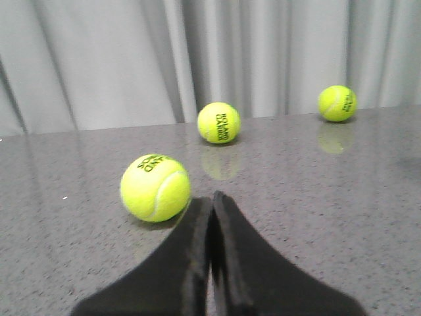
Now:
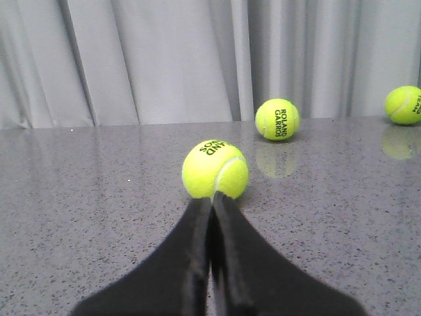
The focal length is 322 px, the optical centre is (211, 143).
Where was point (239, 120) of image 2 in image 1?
[182, 122]
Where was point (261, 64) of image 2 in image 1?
[202, 65]
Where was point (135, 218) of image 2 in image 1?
[72, 242]
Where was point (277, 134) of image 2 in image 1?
[219, 138]
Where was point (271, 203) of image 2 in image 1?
hidden
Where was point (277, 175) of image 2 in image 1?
[221, 181]
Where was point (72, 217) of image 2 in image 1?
[2, 245]
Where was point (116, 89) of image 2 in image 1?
[48, 94]
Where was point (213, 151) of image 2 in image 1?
[151, 168]
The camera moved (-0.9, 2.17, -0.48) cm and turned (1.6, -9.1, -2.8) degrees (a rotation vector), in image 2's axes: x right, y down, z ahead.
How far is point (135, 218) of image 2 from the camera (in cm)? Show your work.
Same point in image 1: (72, 242)
Lens distortion: small
Corrected for the turn = (72, 242) rotated by (-1.6, 9.1, 2.8) degrees = (124, 241)
Shift in y = 241 − 218 = 23 px
Pixels from centre = 241 − 143 = 98 px
Depth = (focal length × move down − pixels from centre × move ahead) / shift = (322 × 2.17 − 98 × (-0.48)) / 23 = (698.74 − (-47.04)) / 23 = 745.78 / 23 = 32.4 cm
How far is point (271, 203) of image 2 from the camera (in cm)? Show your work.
Same point in image 1: hidden, so can't triangulate
Estimated depth ≈ 33.8 cm
